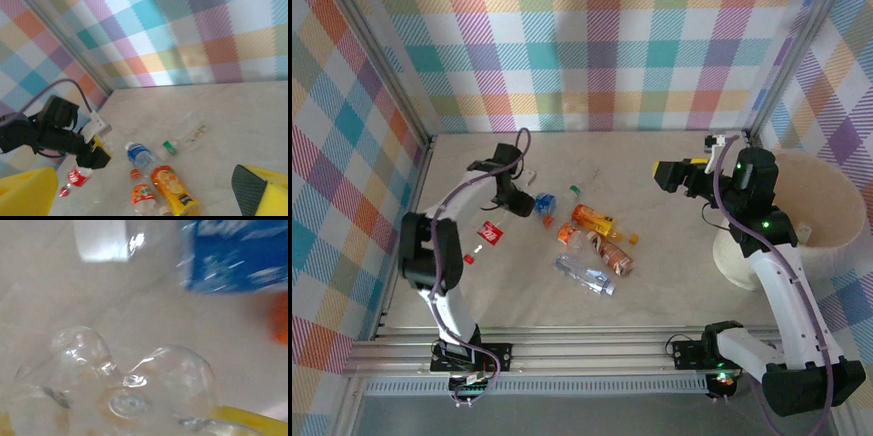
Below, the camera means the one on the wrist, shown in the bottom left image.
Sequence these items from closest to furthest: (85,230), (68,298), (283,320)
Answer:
(85,230)
(283,320)
(68,298)

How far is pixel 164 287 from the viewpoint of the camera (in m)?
0.169

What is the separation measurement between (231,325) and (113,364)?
66 millimetres

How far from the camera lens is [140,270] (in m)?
0.167

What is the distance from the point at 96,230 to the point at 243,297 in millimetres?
88

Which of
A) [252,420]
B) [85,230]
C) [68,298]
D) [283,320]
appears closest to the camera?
[252,420]

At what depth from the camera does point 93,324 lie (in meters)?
0.173

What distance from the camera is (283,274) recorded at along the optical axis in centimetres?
11.6

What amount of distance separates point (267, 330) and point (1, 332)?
14.3 centimetres

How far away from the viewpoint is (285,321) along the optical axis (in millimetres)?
145

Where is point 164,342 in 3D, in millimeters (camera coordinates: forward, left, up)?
(175, -10, -8)

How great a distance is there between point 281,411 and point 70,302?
0.128 metres

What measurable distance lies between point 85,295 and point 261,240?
95 millimetres

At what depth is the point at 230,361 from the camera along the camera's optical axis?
178 mm

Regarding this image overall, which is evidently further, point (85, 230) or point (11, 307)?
point (11, 307)

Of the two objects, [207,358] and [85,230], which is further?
[207,358]

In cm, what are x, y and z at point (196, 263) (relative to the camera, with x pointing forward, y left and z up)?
(11.3, -1.8, 2.3)

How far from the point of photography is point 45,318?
0.172 meters

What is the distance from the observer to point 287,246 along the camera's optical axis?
0.349 ft

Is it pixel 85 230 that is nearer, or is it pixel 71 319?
pixel 85 230

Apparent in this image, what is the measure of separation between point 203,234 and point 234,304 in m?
0.074

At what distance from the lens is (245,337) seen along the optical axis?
0.175 meters

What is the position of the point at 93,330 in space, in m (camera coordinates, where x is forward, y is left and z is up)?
(0.173, 0.027, -0.001)
